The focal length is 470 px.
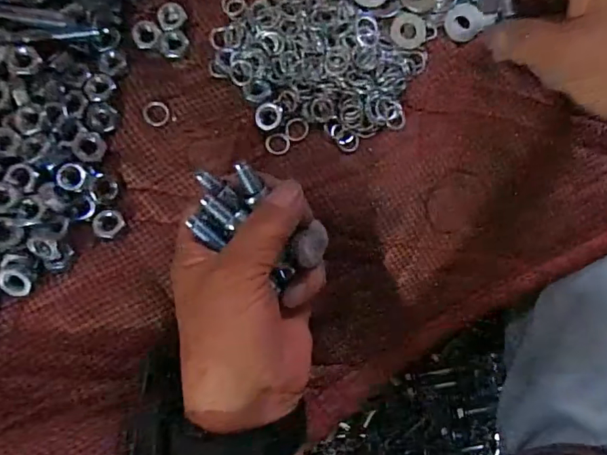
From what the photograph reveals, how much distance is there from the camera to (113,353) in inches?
10.40

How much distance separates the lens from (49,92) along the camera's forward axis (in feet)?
0.940

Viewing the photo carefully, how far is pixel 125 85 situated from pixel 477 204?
22.4 cm

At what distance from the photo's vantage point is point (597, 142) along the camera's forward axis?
0.925 feet

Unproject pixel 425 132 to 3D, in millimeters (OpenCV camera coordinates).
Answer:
(76, -58, 283)

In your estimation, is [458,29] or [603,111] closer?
[603,111]

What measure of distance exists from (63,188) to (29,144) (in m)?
0.029

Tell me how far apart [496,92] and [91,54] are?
0.241m

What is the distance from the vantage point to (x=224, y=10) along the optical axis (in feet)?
0.993

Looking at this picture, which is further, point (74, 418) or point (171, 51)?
point (171, 51)

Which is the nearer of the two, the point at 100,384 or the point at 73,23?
the point at 100,384

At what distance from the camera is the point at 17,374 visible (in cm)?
26.1

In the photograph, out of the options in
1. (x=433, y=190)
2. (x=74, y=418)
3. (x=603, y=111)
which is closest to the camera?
(x=603, y=111)

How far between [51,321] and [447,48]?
274mm

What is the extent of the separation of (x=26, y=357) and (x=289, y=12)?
23.9 centimetres

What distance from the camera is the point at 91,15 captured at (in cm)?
29.8

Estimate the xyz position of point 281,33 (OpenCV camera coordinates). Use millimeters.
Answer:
(-10, -113, 287)

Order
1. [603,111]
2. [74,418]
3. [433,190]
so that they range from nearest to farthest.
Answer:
[603,111], [74,418], [433,190]

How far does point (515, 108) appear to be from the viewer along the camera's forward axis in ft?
0.921

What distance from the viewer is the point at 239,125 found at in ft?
0.942

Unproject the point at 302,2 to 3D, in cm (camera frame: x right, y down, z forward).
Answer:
(0.2, -13.4, 29.2)

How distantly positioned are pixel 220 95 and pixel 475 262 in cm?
19.3

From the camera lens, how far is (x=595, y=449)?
33.1cm
